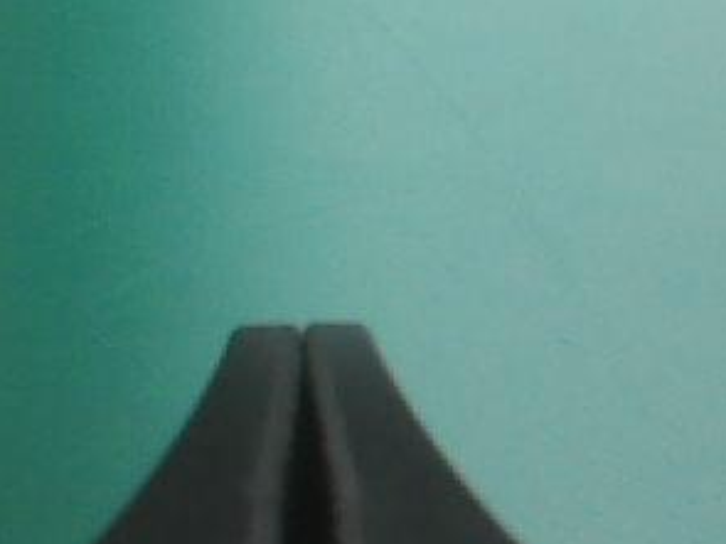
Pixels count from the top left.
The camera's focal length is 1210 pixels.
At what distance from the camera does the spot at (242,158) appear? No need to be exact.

Maybe 18 inches.

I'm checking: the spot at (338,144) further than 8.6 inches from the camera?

Yes

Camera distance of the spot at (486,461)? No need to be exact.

Roughly 16 inches from the viewpoint.

